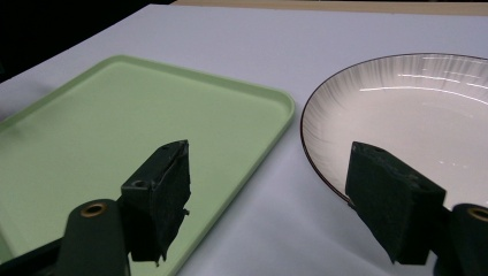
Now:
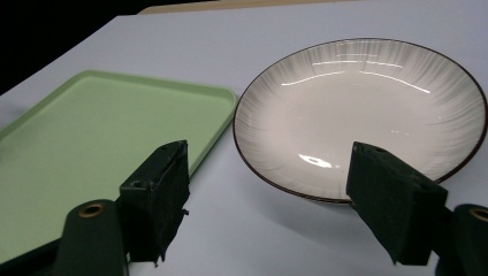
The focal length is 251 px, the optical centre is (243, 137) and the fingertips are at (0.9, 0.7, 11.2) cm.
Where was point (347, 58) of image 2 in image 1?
[423, 73]
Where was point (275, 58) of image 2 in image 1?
[340, 65]
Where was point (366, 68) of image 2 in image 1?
[446, 87]
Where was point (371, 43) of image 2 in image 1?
[456, 60]
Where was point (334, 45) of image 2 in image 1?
[410, 58]
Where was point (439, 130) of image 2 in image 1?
out of view
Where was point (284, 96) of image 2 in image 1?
[349, 107]
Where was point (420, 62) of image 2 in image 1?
out of view
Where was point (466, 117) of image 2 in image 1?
out of view
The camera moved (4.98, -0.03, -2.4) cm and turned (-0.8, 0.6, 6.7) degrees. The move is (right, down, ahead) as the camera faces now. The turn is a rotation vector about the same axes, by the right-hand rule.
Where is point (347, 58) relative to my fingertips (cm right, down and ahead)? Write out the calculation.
Same point in image 1: (423, 73)
Lens distortion: small
Without the rotation = (423, 73) rotated by (0.8, -0.6, -6.7) degrees = (411, 49)
Parallax in x = 411 − 347 = 64 px
Pixels from centre = 411 − 243 = 168 px
Depth = (focal length × move right − pixels from centre × move ahead) / parallax = (251 × 4.98 − 168 × (-2.4)) / 64 = (1249.98 − (-403.2)) / 64 = 1653.18 / 64 = 25.8 cm
Right of the camera ≈ 10.7 cm
Down from the camera ≈ -8.3 cm
Offset = (right, down, depth) − fingertips = (10.7, -8.3, 25.8) − (0.9, 0.7, 11.2) = (9.8, -9.0, 14.6) cm
Is that point where the fingertips would close? no
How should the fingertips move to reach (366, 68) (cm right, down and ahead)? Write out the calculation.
Same point in image 1: (446, 87)
Lens distortion: small
Without the rotation = (446, 87) rotated by (0.8, -0.6, -6.7) degrees = (435, 61)
Parallax in x = 435 − 366 = 69 px
Pixels from centre = 435 − 243 = 192 px
Depth = (focal length × move right − pixels from centre × move ahead) / parallax = (251 × 4.98 − 192 × (-2.4)) / 69 = (1249.98 − (-460.8)) / 69 = 1710.78 / 69 = 24.8 cm
Right of the camera = (x − centre x) × depth / focal length = (366 − 243) × 24.8 / 251 = 12.2 cm
Down from the camera = (y − centre y) × depth / focal length = (68 − 137) × 24.8 / 251 = -6.8 cm
Offset = (right, down, depth) − fingertips = (12.2, -6.8, 24.8) − (0.9, 0.7, 11.2) = (11.3, -7.5, 13.6) cm
Is that point where the fingertips would close? no
